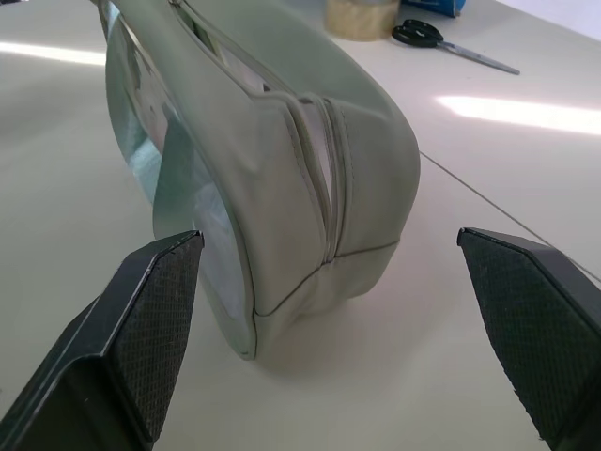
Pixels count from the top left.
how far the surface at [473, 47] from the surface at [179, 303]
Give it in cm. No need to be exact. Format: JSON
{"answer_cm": 57}
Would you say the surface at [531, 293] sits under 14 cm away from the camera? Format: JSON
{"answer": true}
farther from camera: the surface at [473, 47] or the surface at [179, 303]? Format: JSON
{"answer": "surface at [473, 47]"}
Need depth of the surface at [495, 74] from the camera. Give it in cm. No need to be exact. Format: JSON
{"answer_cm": 46}
